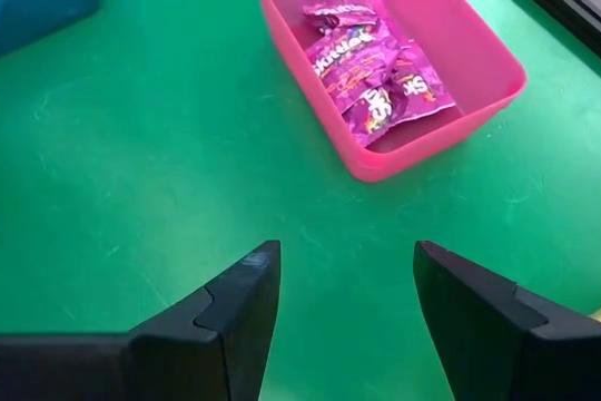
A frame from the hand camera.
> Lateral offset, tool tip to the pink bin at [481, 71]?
10.4 cm right.
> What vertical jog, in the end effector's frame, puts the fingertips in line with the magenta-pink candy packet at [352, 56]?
6.1 cm up.
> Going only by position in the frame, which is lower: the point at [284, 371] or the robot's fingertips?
The point at [284, 371].
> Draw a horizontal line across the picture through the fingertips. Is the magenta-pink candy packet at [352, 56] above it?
Yes.
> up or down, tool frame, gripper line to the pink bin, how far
5.0 cm up.
